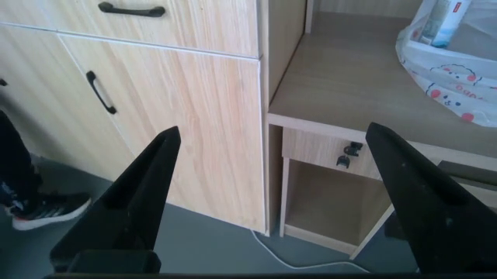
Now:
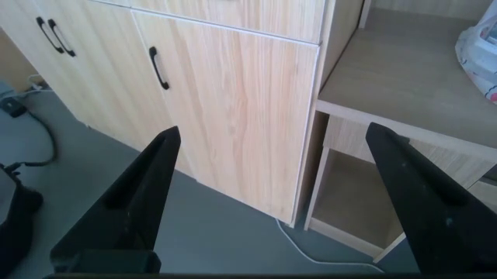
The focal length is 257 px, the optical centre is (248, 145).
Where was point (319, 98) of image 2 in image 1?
[269, 111]
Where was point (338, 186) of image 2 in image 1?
[308, 188]
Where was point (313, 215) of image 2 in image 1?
[286, 222]
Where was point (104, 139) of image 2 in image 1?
[61, 168]
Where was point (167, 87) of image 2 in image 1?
[114, 111]
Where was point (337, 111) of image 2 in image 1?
[289, 123]
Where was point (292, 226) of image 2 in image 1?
[267, 235]
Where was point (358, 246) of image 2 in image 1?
[333, 246]
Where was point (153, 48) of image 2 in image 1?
[90, 72]
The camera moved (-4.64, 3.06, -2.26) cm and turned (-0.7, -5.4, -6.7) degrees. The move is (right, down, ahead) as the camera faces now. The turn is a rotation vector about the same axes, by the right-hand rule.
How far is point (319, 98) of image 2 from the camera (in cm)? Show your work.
Match in image 1: (269, 111)
Lens distortion: small
With the camera's turn undone = (269, 111) rotated by (0.7, 5.4, 6.7) degrees = (298, 111)
Parallax in x = 298 − 319 = -21 px
Pixels from centre = 298 − 248 = 50 px
Depth = (focal length × move right − pixels from centre × move ahead) ÷ parallax = (257 × (-4.64) − 50 × (-2.26)) ÷ (-21) = (-1192.48 − (-113)) ÷ (-21) = -1079.48 ÷ (-21) = 51.4 cm
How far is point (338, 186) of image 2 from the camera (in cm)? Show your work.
Match in image 1: (308, 188)
Lens distortion: small
With the camera's turn undone = (308, 188) rotated by (0.7, 5.4, 6.7) degrees = (329, 194)
Parallax in x = 329 − 338 = -9 px, too small to triangulate
Estimated depth ≈ 101.5 cm
